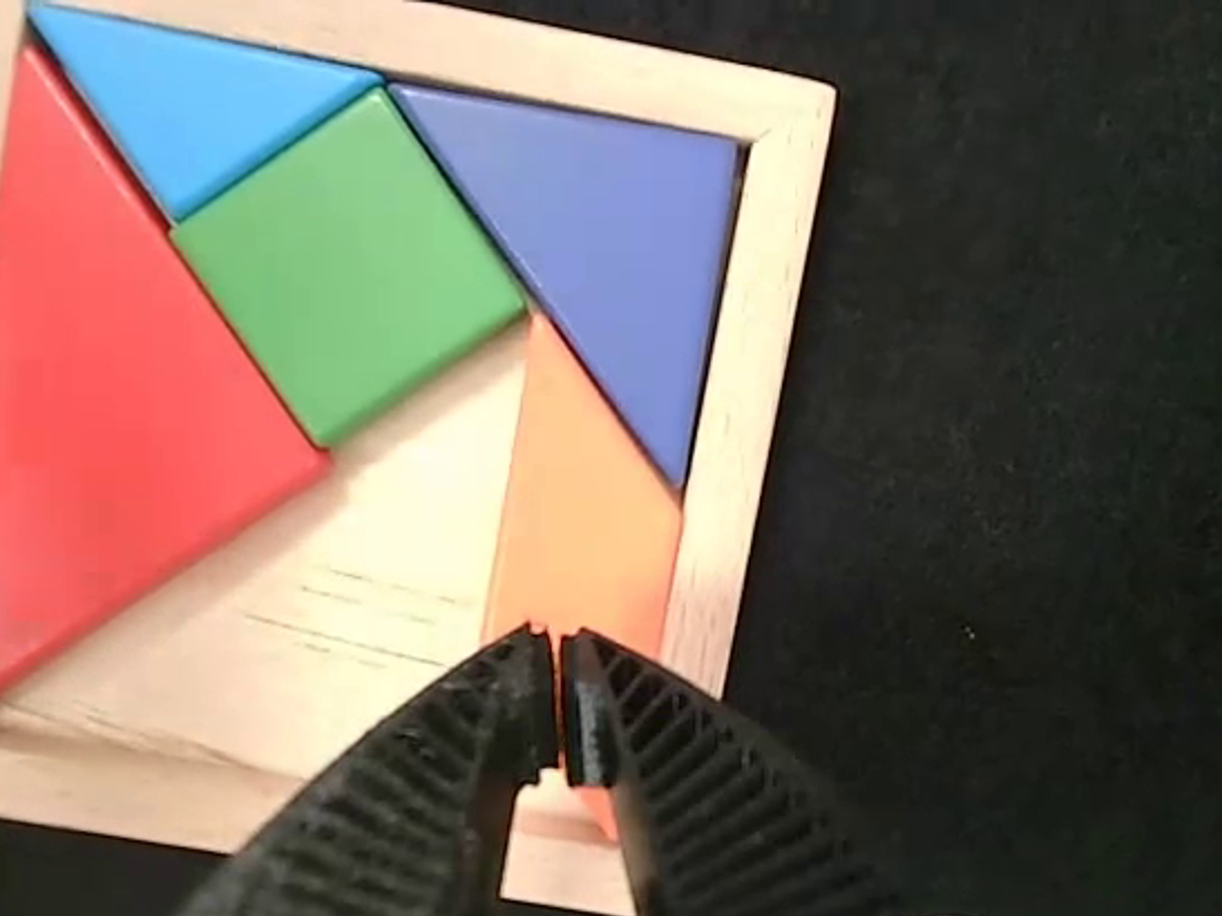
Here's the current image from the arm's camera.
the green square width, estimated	36 mm
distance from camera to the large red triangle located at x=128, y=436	145 mm
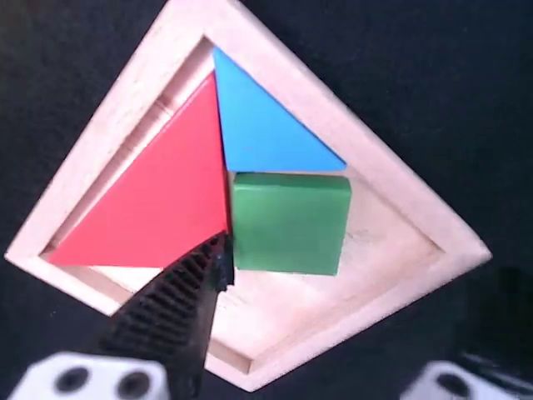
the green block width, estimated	37 mm
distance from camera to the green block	122 mm
